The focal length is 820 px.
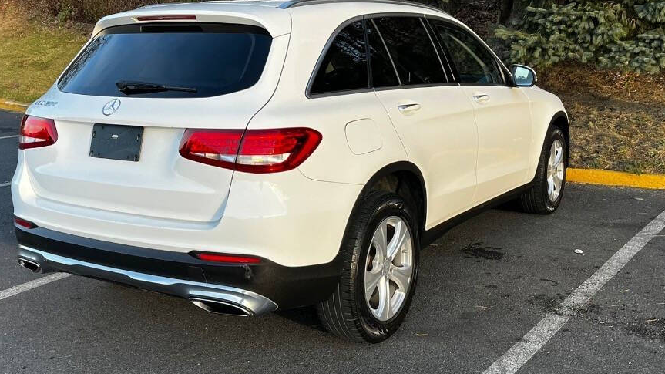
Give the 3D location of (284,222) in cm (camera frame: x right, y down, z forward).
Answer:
(-21, 15, 357)

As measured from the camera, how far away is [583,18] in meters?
9.03

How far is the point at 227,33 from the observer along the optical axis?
390 cm

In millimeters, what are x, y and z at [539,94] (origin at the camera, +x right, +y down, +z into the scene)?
(1571, -705, 6221)

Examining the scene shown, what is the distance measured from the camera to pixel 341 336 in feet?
13.5

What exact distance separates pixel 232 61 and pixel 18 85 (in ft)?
41.7

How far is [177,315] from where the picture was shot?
4.61 meters

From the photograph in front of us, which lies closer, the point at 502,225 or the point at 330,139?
the point at 330,139

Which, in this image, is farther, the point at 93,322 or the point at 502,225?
the point at 502,225

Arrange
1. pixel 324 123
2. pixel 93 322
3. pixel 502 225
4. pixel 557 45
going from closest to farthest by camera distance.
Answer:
pixel 324 123 → pixel 93 322 → pixel 502 225 → pixel 557 45

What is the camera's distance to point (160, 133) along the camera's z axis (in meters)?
3.67

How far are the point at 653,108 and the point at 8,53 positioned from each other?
14.2 meters

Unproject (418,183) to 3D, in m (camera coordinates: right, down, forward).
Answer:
(0.46, -0.02, 4.46)

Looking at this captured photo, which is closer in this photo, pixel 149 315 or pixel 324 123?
pixel 324 123

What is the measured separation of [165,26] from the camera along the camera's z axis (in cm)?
407

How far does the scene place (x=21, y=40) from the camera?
760 inches

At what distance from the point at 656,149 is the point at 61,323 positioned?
20.1ft

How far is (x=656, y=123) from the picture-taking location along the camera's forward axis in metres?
8.90

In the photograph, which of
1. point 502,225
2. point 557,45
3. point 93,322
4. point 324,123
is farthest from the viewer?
point 557,45

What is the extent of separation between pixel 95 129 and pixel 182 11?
72cm

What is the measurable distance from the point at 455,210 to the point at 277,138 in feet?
5.79

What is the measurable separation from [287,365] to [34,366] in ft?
4.00

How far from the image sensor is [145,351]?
4.14 m
